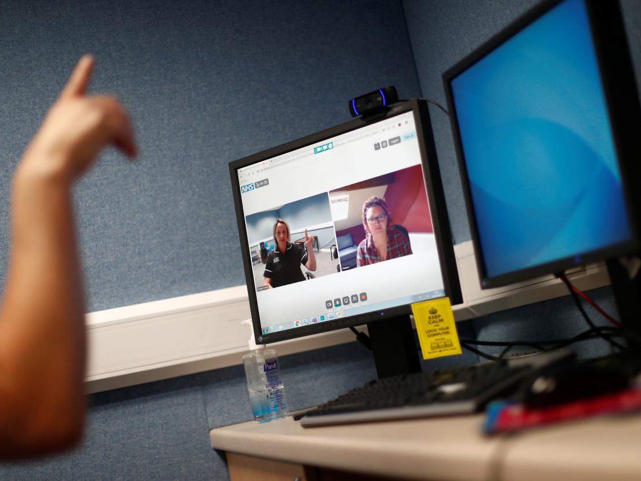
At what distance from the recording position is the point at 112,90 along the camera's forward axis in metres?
1.69

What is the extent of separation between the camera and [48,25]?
167 centimetres

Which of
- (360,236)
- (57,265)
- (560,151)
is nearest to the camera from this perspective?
(57,265)

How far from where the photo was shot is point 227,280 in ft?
5.52

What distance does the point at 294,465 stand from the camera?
905mm

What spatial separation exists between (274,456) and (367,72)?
1.27 metres

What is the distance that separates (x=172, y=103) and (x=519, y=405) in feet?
4.64

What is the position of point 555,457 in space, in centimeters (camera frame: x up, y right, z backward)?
(-15, 17, -43)

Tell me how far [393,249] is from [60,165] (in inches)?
29.9

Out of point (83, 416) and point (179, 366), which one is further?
point (179, 366)

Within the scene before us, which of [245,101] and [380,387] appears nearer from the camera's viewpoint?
[380,387]

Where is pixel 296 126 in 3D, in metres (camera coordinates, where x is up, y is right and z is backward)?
(0.34, -0.07, -1.78)

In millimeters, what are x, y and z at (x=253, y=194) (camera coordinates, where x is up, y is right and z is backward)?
(107, -156, -1405)

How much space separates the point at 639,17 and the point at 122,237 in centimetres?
129

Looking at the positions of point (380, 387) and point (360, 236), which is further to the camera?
point (360, 236)

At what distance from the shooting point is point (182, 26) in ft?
5.78

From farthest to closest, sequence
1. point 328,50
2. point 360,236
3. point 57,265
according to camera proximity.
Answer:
1. point 328,50
2. point 360,236
3. point 57,265

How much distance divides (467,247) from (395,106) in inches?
18.0

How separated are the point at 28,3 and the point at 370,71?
3.27ft

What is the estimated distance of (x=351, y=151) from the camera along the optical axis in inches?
50.1

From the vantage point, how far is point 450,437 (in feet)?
1.88

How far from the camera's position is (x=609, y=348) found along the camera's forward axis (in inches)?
47.0

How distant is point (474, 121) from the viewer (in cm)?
102
